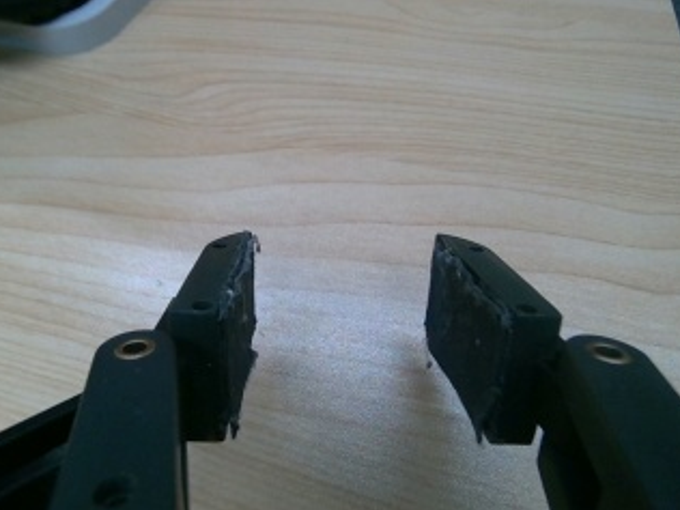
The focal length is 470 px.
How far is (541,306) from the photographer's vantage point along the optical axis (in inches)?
2.91

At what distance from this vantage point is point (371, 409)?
0.11m

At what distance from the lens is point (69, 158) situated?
0.506ft

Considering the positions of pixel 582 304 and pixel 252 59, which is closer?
pixel 582 304

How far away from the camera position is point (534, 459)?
4.23 inches

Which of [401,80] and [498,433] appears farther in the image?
[401,80]

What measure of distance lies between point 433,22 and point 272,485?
0.19 metres

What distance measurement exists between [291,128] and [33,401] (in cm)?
11.4

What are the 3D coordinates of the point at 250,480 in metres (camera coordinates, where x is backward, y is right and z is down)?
(-0.103, -0.020, 0.051)

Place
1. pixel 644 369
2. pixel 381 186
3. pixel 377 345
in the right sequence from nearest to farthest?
pixel 644 369
pixel 377 345
pixel 381 186

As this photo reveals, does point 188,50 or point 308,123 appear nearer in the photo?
point 308,123

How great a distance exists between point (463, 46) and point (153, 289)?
0.496 ft

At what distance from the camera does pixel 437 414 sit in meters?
0.11

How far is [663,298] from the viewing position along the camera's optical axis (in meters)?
0.13

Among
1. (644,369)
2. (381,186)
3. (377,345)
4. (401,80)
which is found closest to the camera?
(644,369)

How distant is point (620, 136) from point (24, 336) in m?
0.19

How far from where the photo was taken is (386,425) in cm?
11.1

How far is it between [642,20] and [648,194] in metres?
0.10

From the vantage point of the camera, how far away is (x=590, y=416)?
0.195 ft

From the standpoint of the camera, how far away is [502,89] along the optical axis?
0.18m

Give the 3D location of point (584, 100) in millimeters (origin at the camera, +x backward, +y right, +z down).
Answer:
(-174, 87, -56)

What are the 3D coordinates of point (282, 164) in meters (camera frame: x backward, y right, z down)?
(-0.154, -0.019, -0.030)
